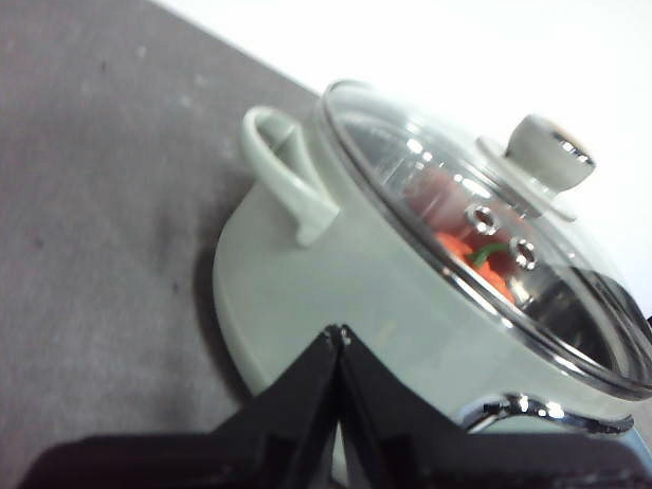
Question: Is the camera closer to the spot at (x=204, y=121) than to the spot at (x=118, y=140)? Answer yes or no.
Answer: no

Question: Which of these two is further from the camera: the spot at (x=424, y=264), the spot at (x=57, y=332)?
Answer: spot at (x=57, y=332)

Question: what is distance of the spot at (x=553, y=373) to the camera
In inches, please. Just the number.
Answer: 8

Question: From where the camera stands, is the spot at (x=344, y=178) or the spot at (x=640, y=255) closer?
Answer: spot at (x=344, y=178)

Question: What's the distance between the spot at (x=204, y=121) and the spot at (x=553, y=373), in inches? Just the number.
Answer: 16

